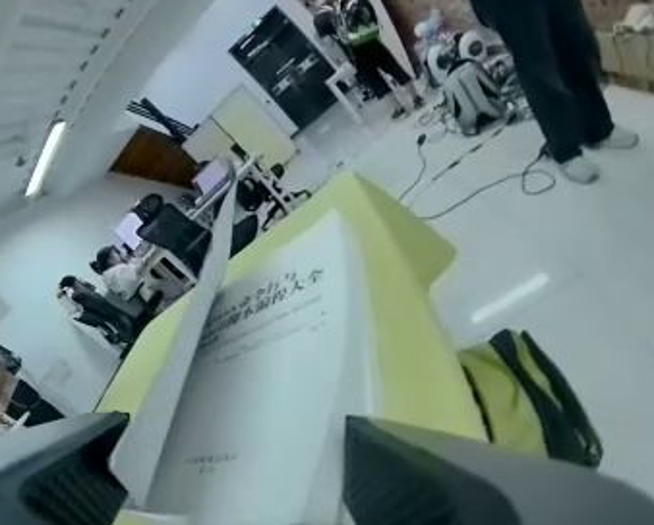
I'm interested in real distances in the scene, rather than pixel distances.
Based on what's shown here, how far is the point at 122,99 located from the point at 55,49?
58.65 inches

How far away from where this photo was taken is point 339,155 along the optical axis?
357.2cm

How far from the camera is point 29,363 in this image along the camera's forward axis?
1.927 meters

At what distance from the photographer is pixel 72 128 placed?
292.7cm

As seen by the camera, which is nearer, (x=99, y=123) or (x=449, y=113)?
(x=449, y=113)

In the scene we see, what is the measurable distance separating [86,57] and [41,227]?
244.3 cm

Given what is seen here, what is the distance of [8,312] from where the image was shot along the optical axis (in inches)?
76.06

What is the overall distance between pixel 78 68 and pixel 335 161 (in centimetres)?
324.0

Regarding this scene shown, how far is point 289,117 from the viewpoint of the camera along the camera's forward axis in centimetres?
839.3

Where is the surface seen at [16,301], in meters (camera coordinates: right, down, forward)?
(-3.479, 0.404, 2.074)

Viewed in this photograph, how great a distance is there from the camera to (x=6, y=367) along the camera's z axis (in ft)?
4.055

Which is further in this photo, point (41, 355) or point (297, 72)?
point (297, 72)

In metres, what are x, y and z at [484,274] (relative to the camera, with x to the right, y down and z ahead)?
(0.625, 0.039, 1.166)

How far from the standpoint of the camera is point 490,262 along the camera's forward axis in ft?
3.874

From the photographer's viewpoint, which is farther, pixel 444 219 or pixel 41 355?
pixel 41 355

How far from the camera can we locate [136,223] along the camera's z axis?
2.890m

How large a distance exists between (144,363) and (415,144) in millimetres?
2478
